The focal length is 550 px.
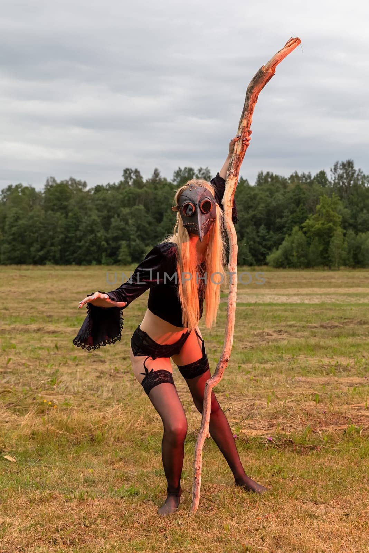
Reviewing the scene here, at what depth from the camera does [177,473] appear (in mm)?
4086

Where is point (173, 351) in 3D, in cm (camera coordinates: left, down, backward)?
(8, 58, -430)

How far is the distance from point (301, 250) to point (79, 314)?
5464 centimetres

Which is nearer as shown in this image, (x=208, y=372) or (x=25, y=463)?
(x=208, y=372)

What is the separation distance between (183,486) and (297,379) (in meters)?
3.75

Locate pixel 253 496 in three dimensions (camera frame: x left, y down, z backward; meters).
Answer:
(-0.55, 1.75, -4.40)

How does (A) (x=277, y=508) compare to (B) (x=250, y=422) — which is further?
(B) (x=250, y=422)

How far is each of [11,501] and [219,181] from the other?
10.00 ft

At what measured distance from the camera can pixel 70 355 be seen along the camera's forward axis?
10.8 meters

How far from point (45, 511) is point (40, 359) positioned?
6.18m

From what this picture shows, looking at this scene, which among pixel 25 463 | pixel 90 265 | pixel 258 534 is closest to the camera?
pixel 258 534

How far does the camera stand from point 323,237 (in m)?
72.9

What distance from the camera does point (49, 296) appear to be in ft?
82.4

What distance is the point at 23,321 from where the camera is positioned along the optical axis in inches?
643

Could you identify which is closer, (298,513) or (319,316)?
(298,513)

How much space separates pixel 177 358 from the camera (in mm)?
4410

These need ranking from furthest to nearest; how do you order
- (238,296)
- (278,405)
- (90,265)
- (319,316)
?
(90,265) > (238,296) > (319,316) > (278,405)

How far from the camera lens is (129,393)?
741 centimetres

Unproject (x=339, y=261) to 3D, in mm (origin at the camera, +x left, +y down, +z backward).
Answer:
(-19207, -1820, -68500)

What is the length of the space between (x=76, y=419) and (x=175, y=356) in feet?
7.45

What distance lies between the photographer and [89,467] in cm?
528

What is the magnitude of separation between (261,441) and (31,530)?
2689mm

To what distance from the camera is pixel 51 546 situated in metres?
3.69
